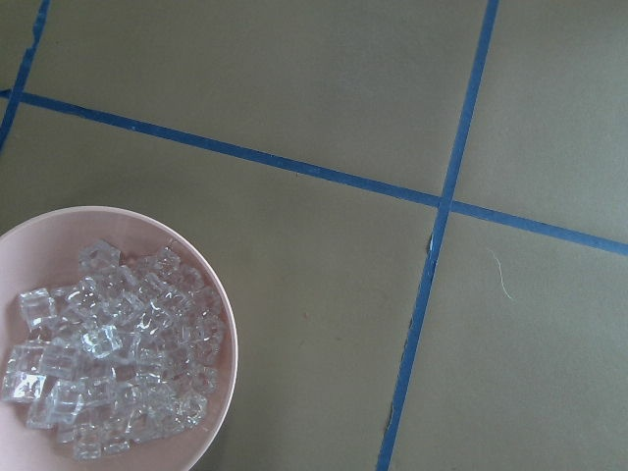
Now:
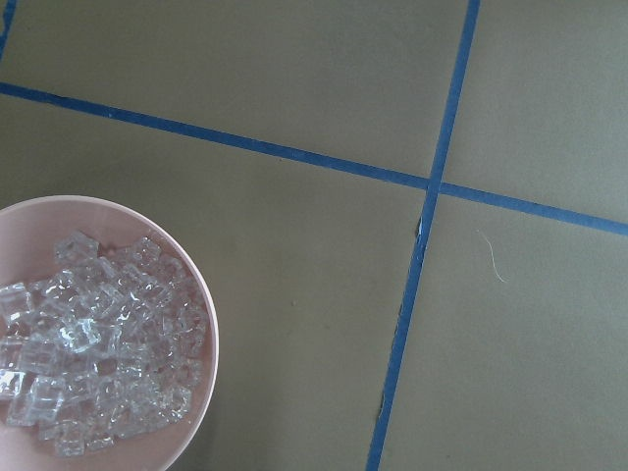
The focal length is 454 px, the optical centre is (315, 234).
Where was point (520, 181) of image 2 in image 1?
[529, 201]
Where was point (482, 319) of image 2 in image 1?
[489, 335]
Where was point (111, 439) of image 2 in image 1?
[127, 443]
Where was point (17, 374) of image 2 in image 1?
[38, 377]
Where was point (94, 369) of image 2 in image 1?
[112, 374]
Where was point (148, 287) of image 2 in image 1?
[168, 295]
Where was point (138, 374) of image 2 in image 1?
[157, 380]
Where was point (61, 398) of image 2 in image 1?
[80, 402]
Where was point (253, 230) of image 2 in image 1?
[269, 242]
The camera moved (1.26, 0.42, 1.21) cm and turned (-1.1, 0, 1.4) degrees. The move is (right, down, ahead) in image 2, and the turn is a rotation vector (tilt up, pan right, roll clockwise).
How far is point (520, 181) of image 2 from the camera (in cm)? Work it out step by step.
In image 1: (529, 201)
Lens distortion: small
With the camera's turn undone = (529, 201) rotated by (1.1, 0, -1.4) degrees = (528, 187)
Disparity in x = 528 − 520 = 8 px, too small to triangulate
Depth ≈ 39.7 cm
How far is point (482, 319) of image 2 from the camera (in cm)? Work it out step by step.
In image 1: (489, 335)
Lens distortion: small
With the camera's turn undone = (489, 335) rotated by (1.1, 0, -1.4) degrees = (491, 322)
Disparity in x = 491 − 482 = 9 px, too small to triangulate
Depth ≈ 38.9 cm
